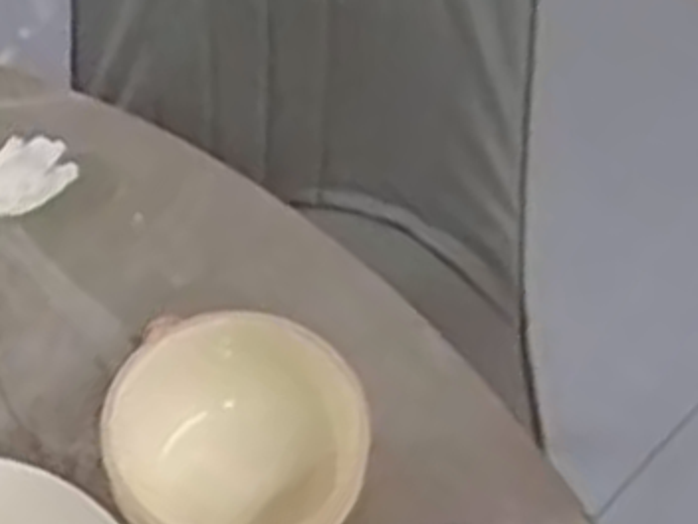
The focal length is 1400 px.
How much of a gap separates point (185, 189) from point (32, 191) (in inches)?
3.65

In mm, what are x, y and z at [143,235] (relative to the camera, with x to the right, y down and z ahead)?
(-124, -16, 836)

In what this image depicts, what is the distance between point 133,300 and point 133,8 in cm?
38.5

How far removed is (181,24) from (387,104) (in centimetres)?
18.4

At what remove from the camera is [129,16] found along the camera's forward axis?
3.700 ft

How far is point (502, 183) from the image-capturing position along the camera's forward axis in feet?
3.98

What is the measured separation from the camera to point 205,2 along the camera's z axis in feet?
3.67

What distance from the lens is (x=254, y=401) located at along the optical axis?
2.288 ft

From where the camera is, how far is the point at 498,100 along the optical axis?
119.0cm

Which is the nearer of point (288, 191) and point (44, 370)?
point (44, 370)

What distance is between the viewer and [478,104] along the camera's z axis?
118.5cm

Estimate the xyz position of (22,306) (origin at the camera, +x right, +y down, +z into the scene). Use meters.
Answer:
(-0.191, 0.026, 0.805)

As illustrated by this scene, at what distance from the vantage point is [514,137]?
1208 mm

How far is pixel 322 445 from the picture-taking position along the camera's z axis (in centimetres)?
69.9

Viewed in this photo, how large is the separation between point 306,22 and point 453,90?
0.14m

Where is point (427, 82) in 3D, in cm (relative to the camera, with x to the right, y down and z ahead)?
(6.4, -14.8, 116.2)

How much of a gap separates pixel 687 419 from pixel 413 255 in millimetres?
762

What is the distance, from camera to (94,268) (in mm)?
824

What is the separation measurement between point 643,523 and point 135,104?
3.611 feet

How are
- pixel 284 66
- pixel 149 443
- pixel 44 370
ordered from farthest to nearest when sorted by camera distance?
pixel 284 66, pixel 44 370, pixel 149 443

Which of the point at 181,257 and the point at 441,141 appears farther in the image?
the point at 441,141

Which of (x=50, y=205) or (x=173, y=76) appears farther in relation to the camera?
(x=173, y=76)

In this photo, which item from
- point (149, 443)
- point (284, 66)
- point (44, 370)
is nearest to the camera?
point (149, 443)
